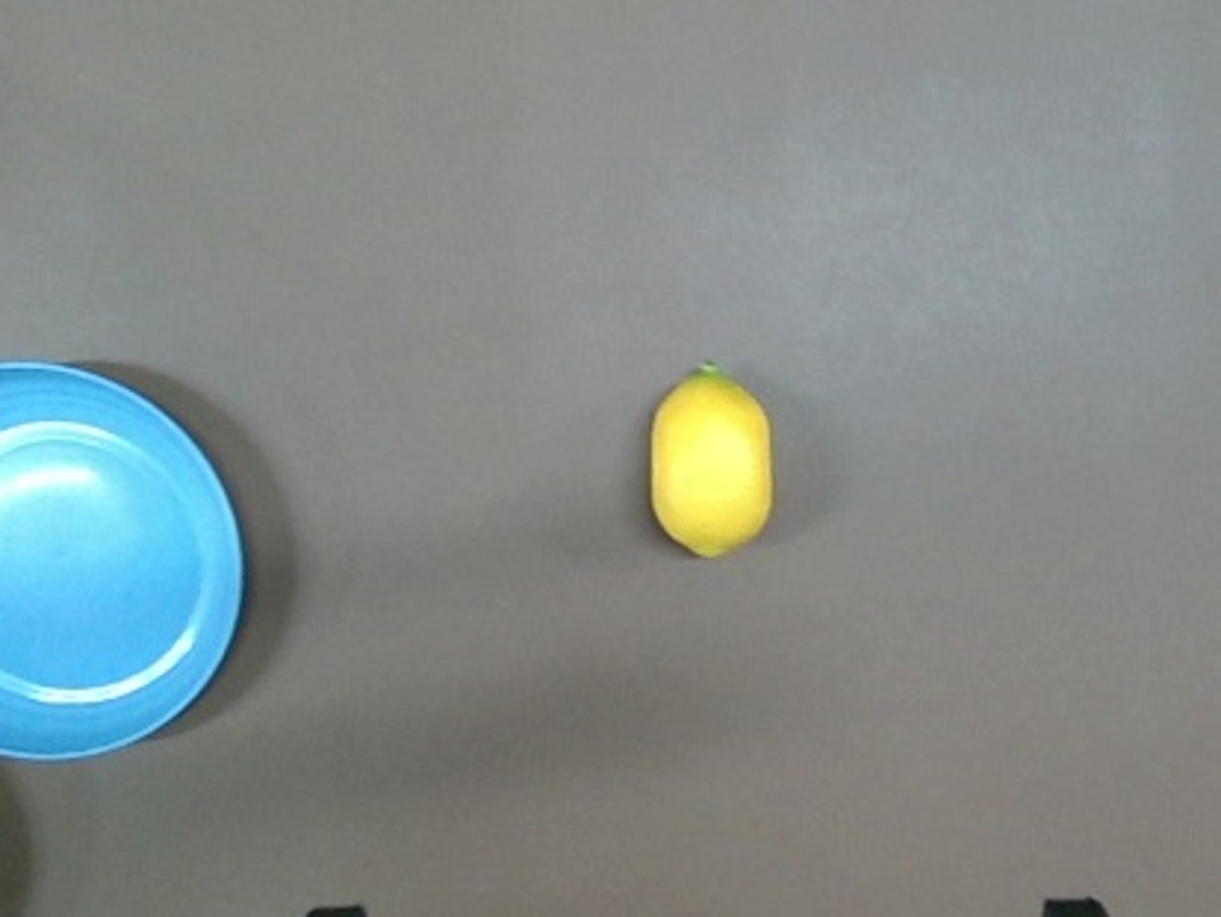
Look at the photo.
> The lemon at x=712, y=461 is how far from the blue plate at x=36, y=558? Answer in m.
Somewhere around 0.35 m.
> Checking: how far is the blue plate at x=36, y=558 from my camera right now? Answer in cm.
Roughly 57 cm.
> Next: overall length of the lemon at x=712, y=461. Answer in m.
0.09 m end to end.
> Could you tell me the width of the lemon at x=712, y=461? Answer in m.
Best guess: 0.06 m.
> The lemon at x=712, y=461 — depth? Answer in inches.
Around 21 in.
